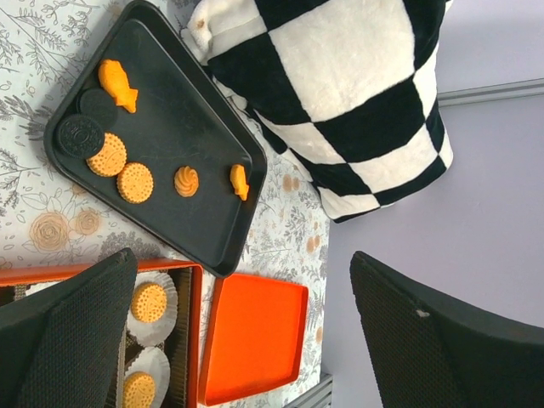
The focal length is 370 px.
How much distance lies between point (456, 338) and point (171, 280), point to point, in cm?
42.7 centimetres.
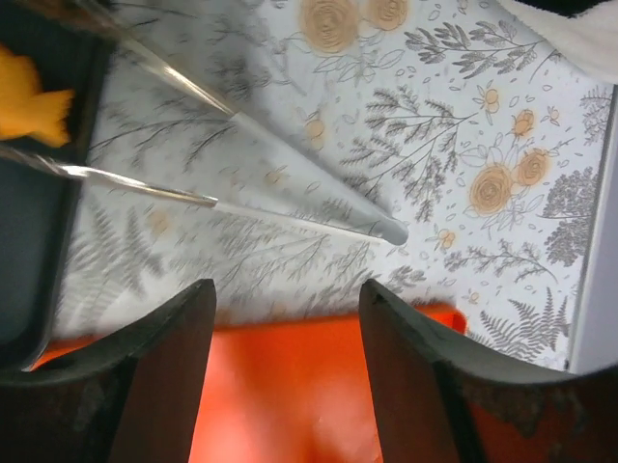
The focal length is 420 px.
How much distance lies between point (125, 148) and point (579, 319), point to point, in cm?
43.9 centimetres.
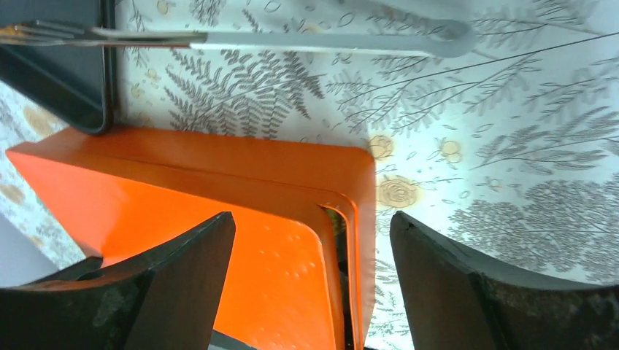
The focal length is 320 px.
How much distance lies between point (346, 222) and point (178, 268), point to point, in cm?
10.5 centimetres.
